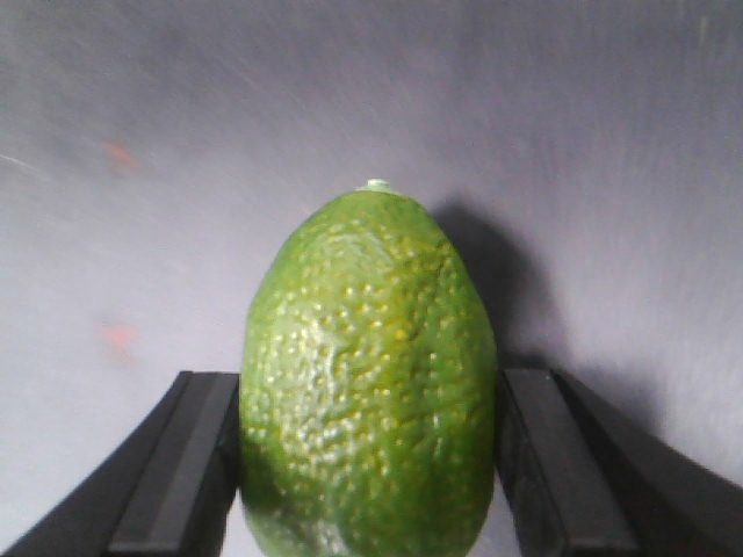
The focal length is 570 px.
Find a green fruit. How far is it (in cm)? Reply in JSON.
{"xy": [367, 385], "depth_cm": 10.5}
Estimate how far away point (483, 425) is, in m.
0.12
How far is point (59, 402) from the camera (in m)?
0.20
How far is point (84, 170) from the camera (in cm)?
20.6
